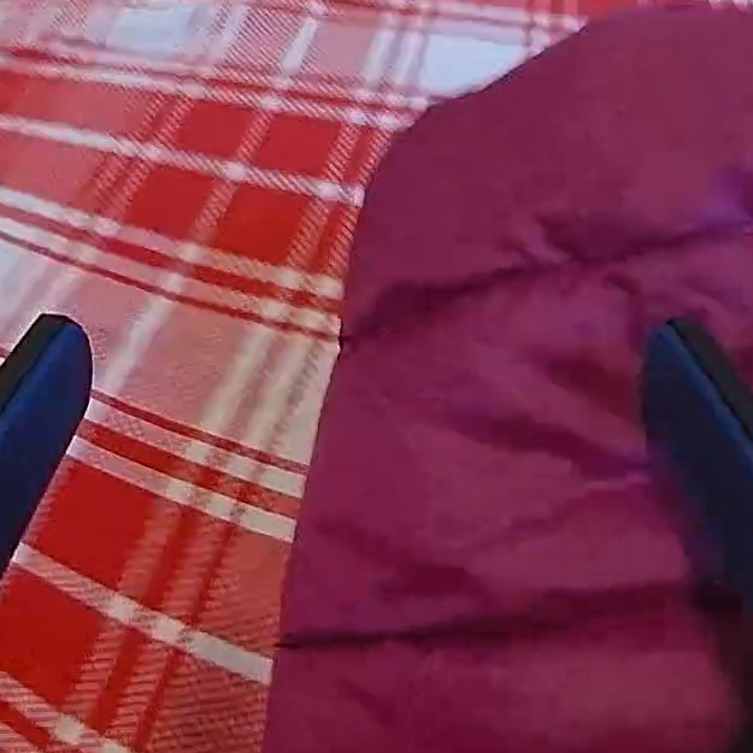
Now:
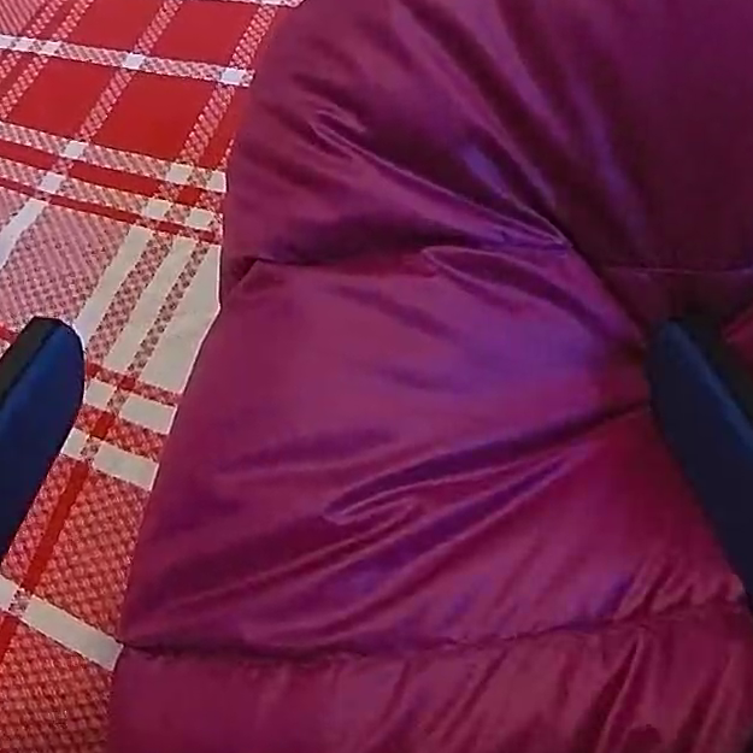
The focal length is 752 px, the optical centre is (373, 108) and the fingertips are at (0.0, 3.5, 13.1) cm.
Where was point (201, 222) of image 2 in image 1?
[316, 322]
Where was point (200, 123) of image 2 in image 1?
[303, 232]
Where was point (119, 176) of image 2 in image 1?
[241, 281]
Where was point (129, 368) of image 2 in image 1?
[264, 444]
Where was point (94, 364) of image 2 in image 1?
[230, 440]
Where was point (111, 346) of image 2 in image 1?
[245, 426]
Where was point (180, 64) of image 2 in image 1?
[279, 176]
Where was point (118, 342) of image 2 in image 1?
[251, 423]
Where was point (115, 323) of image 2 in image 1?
[246, 407]
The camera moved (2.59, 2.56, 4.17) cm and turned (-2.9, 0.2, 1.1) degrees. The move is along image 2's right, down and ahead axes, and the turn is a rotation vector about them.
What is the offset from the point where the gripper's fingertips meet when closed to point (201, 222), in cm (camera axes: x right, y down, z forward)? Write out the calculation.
Same point in image 1: (316, 322)
Lens distortion: small
With the camera's turn undone = (316, 322) rotated by (2.9, -0.2, -1.1) degrees = (318, 283)
Shift in x = 318 - 201 = 117 px
Pixels from centre = 318 - 373 = -55 px
Depth = (focal length * move right - pixels from centre * move ahead) / shift = (752 * 2.59 - (-55) * 4.17) / 117 = (1947.68 - (-229.35)) / 117 = 2177.03 / 117 = 18.6 cm
Right of the camera ≈ -4.4 cm
Down from the camera ≈ 2.9 cm
From the fingertips = (right, down, depth) - fingertips = (-4.4, 2.9, 18.6) - (0.0, 3.5, 13.1) = (-4.4, -0.6, 5.5) cm
Between the fingers? no
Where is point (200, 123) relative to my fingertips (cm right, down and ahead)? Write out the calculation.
Same point in image 1: (303, 232)
Lens distortion: small
With the camera's turn undone = (303, 232) rotated by (2.9, -0.2, -1.1) degrees = (303, 195)
Shift in x = 303 - 200 = 103 px
Pixels from centre = 303 - 373 = -70 px
Depth = (focal length * move right - pixels from centre * move ahead) / shift = (752 * 2.59 - (-70) * 4.17) / 103 = (1947.68 - (-291.9)) / 103 = 2239.58 / 103 = 21.7 cm
Right of the camera = (x - centre x) * depth / focal length = (200 - 373) * 21.7 / 752 = -5.0 cm
Down from the camera = (y - centre y) * depth / focal length = (123 - 108) * 21.7 / 752 = 0.4 cm
From the fingertips = (right, down, depth) - fingertips = (-5.0, 0.4, 21.7) - (0.0, 3.5, 13.1) = (-5.0, -3.1, 8.6) cm
Between the fingers? no
